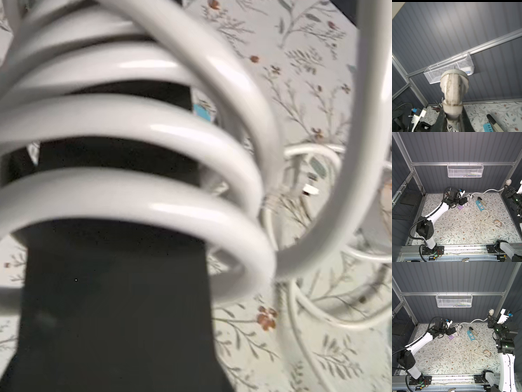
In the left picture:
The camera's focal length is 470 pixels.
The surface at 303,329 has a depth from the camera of 43 centimeters.
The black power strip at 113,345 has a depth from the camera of 7 centimeters.
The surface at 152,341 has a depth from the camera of 7 centimeters.
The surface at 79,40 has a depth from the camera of 8 centimeters.
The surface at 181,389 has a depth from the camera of 7 centimeters.
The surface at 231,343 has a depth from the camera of 39 centimeters.
